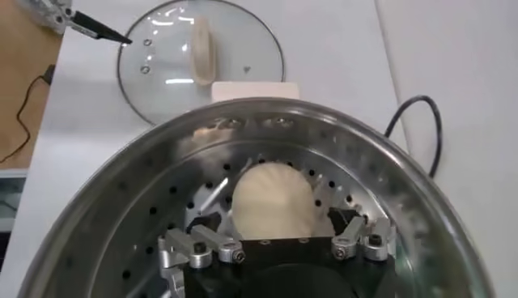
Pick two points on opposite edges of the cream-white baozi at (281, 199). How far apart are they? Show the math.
Real size ≈ 7.0 cm
Opposite edges: (231, 202), (314, 198)
Size in the image = √((314 - 231)² + (202 - 198)²) = 83 px
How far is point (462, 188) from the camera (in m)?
0.452
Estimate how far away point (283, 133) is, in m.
0.249
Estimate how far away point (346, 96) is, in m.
0.477
